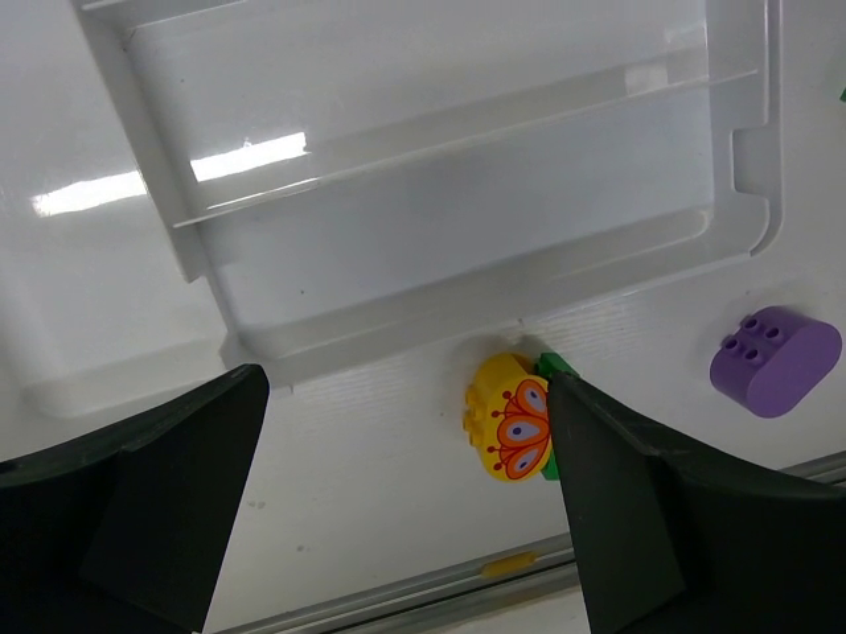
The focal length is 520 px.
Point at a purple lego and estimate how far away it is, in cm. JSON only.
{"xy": [783, 350], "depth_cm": 28.0}
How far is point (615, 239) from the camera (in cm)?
27.5
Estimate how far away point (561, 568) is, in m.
0.353
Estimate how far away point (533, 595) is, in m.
0.349
